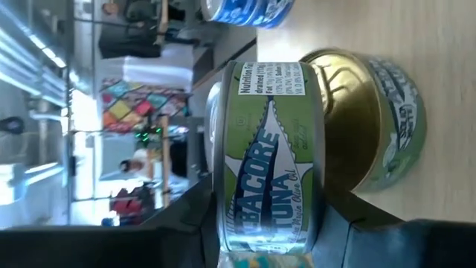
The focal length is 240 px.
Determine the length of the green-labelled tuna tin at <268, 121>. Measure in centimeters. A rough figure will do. 7 cm
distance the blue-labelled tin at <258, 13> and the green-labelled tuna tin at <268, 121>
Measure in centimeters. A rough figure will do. 17 cm
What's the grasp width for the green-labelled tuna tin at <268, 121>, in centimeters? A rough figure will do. 4 cm
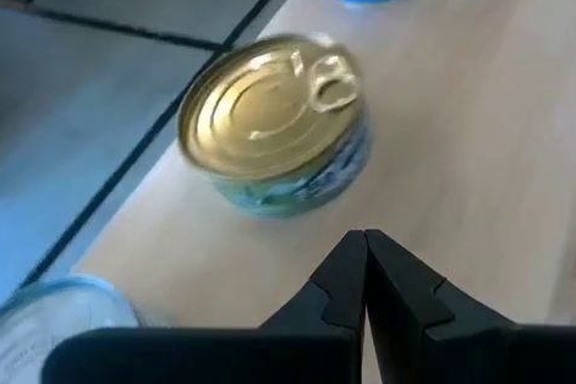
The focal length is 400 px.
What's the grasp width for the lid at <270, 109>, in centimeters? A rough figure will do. 8 cm
